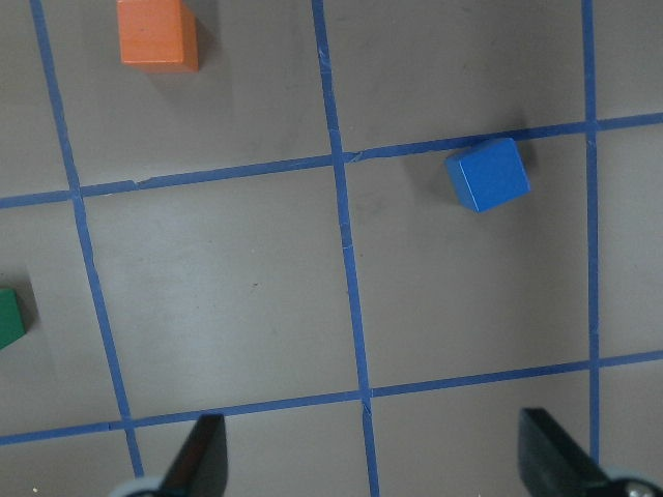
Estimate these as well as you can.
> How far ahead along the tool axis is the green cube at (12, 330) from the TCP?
11.3 inches
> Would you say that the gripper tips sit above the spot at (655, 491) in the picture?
yes
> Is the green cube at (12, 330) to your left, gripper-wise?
yes
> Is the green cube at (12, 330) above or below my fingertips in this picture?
above
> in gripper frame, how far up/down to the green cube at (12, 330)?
down 2.0 inches
